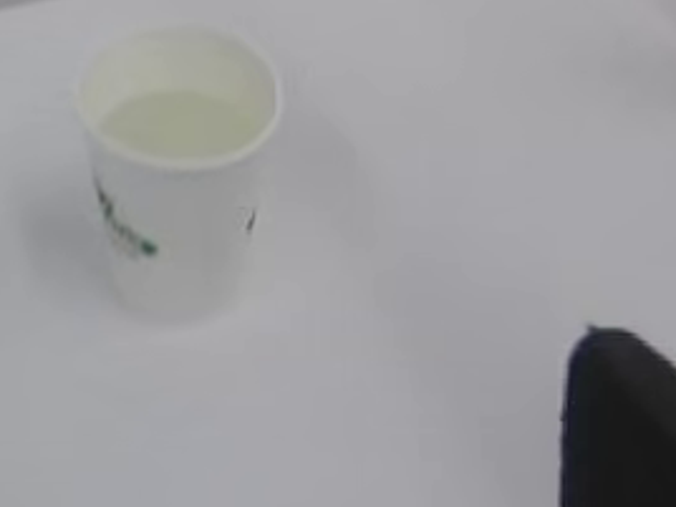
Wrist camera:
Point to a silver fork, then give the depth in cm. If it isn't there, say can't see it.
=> can't see it
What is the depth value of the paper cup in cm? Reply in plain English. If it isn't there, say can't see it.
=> Measured from the camera, the paper cup is 44.7 centimeters away.
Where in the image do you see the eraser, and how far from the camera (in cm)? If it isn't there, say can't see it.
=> can't see it
